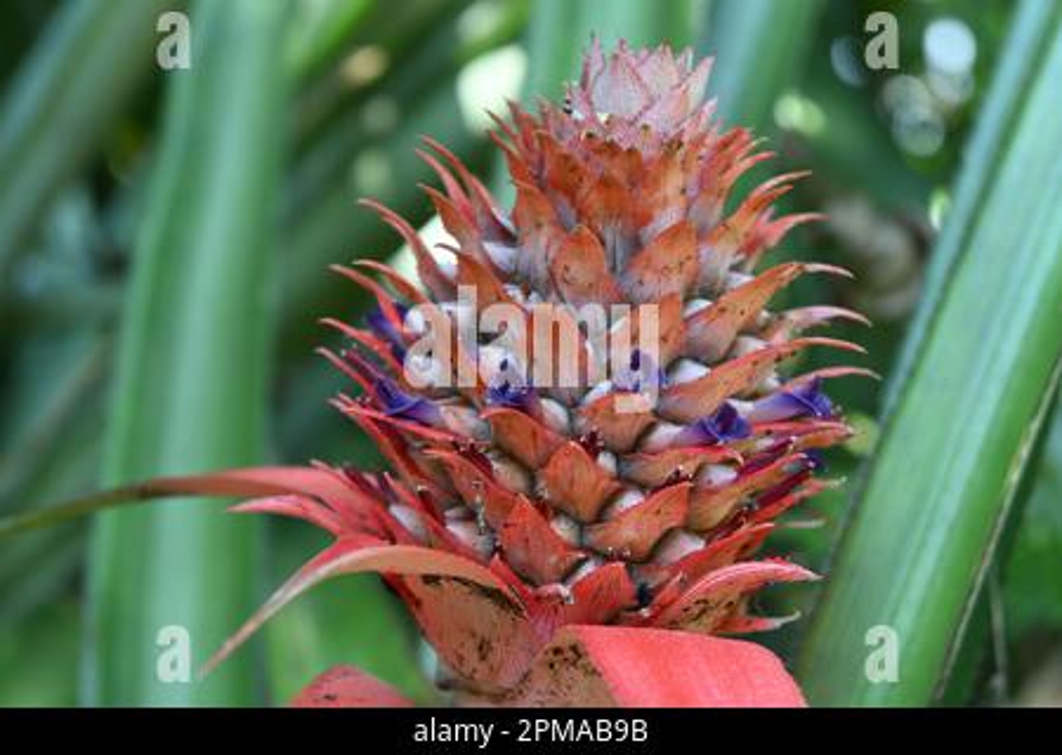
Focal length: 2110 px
Estimate depth: the red leaf seen at <371, 562>. Answer in centimetres. Just the number. Answer: 33.1
Give me the depth of the purple flower seen at <794, 404>. Answer in centimetres. Just the number. Answer: 37.0
For this image, determine the depth of the pink leaf seen at <654, 671>. Answer in centimetres. Just the number. Answer: 31.9
